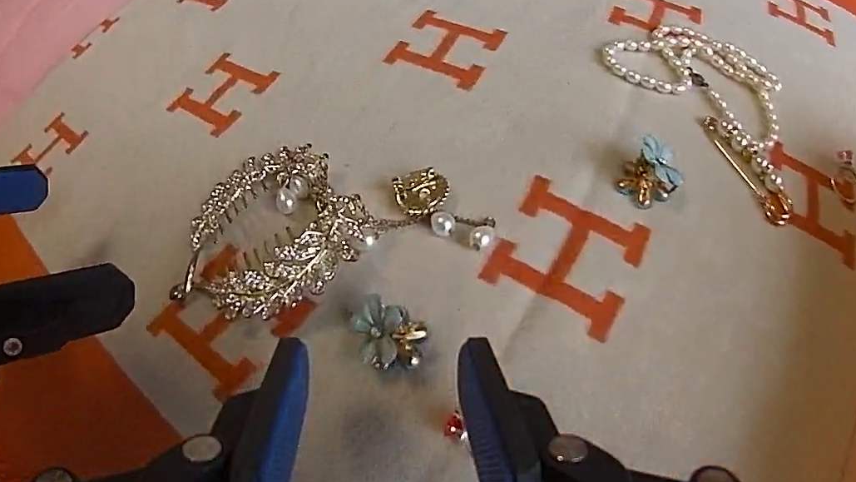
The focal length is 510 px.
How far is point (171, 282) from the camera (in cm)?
17.7
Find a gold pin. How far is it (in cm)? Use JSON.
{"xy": [747, 166], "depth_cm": 15.9}
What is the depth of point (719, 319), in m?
0.132
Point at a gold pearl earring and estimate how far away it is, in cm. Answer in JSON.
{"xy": [431, 200], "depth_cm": 17.1}
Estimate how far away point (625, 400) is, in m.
0.127
